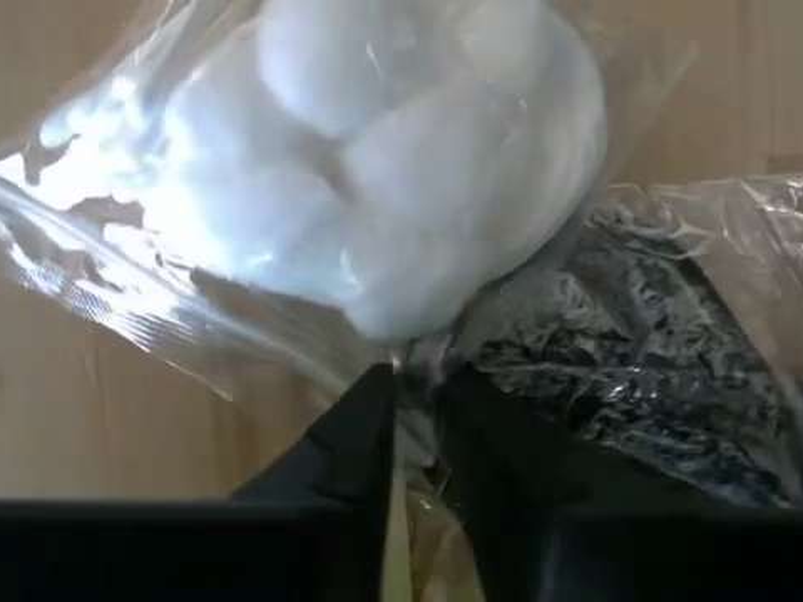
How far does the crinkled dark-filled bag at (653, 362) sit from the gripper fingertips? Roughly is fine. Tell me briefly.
My estimate: 0.05 metres.
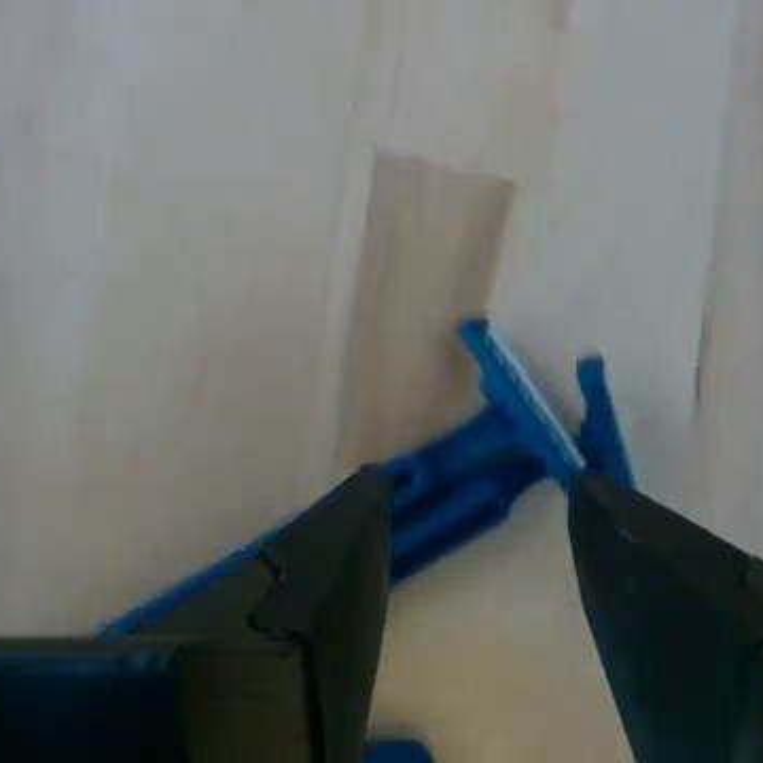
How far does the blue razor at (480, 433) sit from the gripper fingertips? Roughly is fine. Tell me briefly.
My estimate: 0.04 metres.
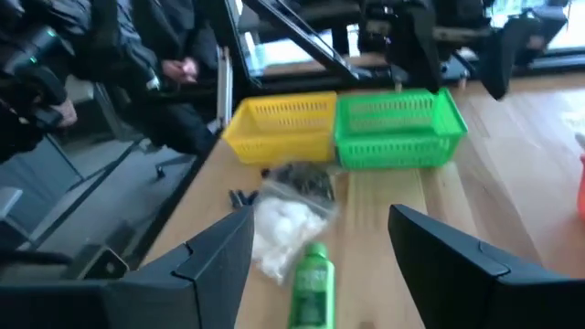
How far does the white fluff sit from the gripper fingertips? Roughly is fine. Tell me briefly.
My estimate: 0.20 metres.
